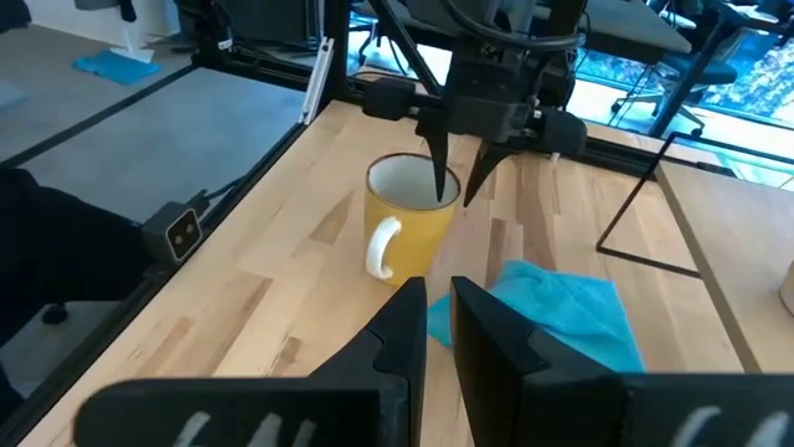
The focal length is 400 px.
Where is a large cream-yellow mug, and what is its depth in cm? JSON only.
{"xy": [406, 216], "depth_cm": 35.8}
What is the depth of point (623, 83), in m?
3.247
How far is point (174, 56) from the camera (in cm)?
285.9
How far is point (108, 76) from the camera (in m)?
2.502
